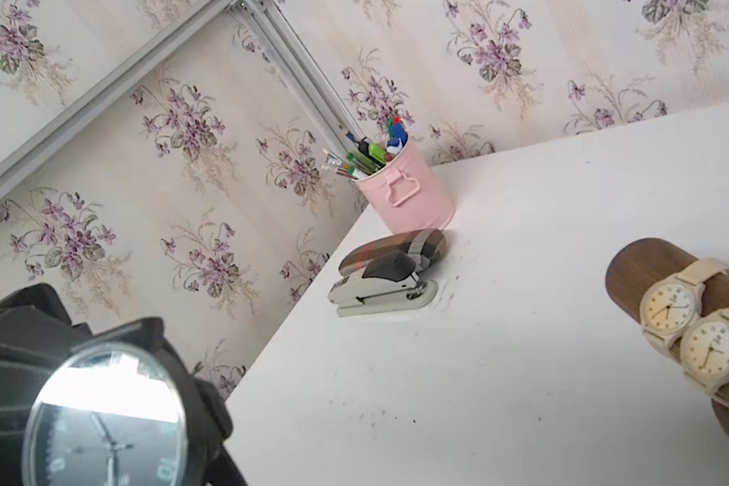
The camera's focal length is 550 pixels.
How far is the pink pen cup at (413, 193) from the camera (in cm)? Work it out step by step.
True size ≈ 8.5 cm
Endpoints: (381, 218), (436, 177)
Size in pixels = √((436 - 381)² + (218 - 177)²) = 69 px
Distance = focal length × true size / size in pixels = 550 × 8.5 / 69 = 67.8 cm
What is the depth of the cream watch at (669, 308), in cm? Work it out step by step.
True size ≈ 5.4 cm
Endpoints: (649, 343), (698, 259)
Size in pixels = √((698 - 649)² + (343 - 259)²) = 97 px
Distance = focal length × true size / size in pixels = 550 × 5.4 / 97 = 30.6 cm
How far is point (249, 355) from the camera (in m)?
0.854
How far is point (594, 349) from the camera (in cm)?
43.5
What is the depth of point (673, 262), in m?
0.333
